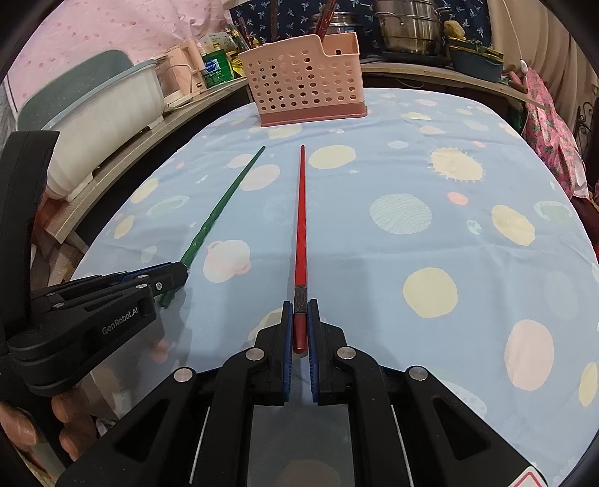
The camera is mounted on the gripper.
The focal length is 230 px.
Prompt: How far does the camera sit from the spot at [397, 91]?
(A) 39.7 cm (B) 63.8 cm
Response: A

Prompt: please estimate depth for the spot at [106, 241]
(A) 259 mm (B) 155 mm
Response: A

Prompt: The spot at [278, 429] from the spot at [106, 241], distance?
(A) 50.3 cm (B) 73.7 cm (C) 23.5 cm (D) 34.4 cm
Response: D

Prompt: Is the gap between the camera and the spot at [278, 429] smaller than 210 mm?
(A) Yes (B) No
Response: A

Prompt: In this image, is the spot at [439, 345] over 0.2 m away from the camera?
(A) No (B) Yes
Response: A

